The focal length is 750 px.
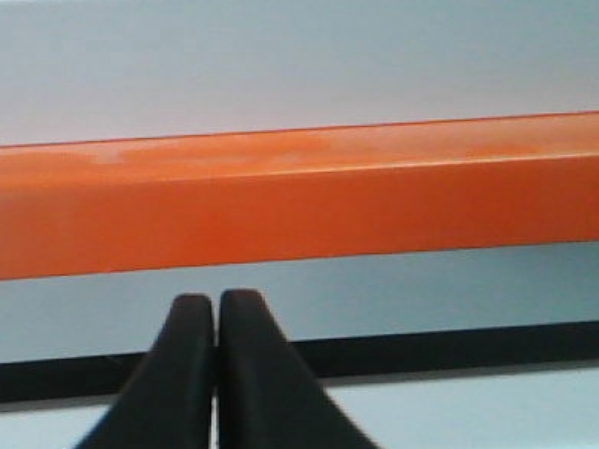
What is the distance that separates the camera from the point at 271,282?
0.687 ft

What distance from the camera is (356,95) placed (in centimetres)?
19.3

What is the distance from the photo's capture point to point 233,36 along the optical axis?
0.178 metres

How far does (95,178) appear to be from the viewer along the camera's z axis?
0.563 ft

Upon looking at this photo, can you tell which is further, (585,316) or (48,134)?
(585,316)

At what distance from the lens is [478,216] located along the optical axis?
188 millimetres

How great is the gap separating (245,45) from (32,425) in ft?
0.400

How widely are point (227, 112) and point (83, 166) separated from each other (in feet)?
0.127

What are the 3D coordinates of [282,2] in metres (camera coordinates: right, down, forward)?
(-0.004, -0.053, 0.176)

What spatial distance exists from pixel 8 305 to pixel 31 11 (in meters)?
0.082

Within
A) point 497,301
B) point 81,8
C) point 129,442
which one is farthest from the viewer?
point 497,301

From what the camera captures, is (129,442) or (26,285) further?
(26,285)

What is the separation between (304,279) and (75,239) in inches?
2.64

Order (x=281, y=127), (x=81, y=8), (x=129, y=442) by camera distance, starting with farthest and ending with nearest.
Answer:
(x=281, y=127)
(x=81, y=8)
(x=129, y=442)

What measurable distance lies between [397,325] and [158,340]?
135 mm

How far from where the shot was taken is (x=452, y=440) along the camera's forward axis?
216mm

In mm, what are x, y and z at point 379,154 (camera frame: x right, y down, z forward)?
(19, -17, 185)

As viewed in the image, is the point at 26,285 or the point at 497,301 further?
the point at 497,301

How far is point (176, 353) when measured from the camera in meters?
0.095

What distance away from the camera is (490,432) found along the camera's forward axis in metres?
0.218

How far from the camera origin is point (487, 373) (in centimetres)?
23.7

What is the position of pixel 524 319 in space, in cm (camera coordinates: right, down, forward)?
(6.3, 2.7, 22.8)

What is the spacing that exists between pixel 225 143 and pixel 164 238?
0.098 ft
